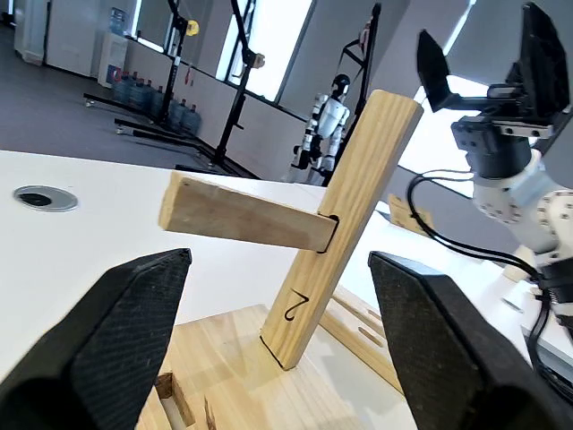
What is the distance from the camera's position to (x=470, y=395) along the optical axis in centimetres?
6.5

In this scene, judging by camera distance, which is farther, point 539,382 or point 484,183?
point 484,183

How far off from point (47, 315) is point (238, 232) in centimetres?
18.1

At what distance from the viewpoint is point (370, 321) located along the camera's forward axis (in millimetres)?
325

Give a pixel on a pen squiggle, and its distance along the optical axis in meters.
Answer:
[295, 309], 0.207 meters

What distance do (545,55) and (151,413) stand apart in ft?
1.151

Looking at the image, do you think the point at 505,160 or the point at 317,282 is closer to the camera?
the point at 317,282

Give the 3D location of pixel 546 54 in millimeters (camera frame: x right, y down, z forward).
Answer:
(186, -129, 190)

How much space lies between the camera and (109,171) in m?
0.433

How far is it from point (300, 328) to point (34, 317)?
7.61 inches

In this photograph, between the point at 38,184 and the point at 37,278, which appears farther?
the point at 38,184

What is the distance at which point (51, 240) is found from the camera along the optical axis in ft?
0.873

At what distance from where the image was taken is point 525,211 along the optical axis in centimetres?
28.6

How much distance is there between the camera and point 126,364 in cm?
6.0

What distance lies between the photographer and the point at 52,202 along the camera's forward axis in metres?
0.314

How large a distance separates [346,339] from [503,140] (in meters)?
0.250

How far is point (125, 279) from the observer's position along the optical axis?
0.206 ft

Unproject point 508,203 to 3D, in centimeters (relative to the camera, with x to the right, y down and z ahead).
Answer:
(23.6, -3.3, 29.0)
